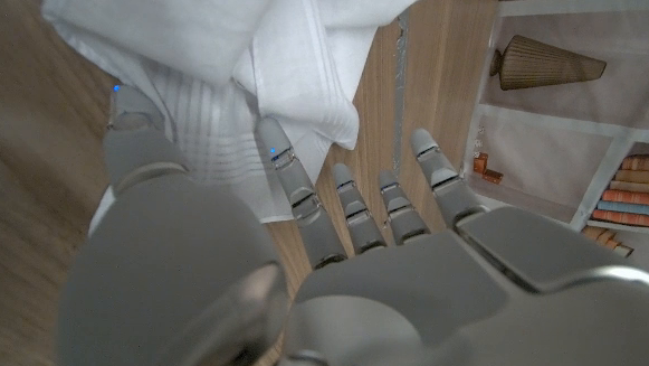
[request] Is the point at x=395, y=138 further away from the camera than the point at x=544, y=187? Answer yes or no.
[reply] No.
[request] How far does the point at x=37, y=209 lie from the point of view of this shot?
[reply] I'd estimate 9.3 cm.
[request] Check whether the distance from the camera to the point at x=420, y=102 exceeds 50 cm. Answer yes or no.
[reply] No.
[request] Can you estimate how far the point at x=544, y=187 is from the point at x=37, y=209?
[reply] About 65.3 cm.
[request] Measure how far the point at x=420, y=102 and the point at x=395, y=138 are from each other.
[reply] Somewhere around 4.4 cm.
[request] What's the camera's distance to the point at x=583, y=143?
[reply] Its depth is about 40.3 cm.
